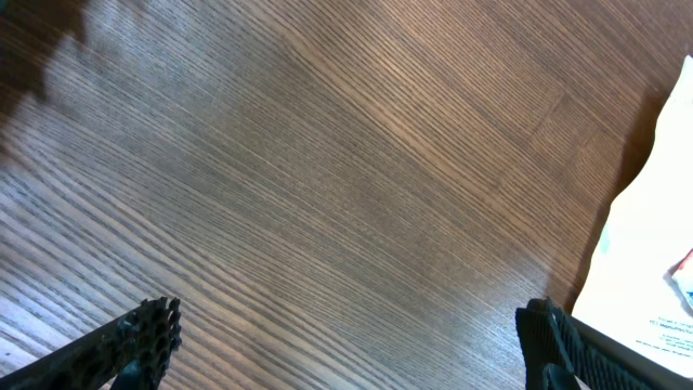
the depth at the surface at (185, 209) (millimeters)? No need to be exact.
200 mm

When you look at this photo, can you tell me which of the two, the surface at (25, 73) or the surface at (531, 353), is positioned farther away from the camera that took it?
The surface at (25, 73)

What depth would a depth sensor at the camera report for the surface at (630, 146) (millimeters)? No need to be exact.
248 mm

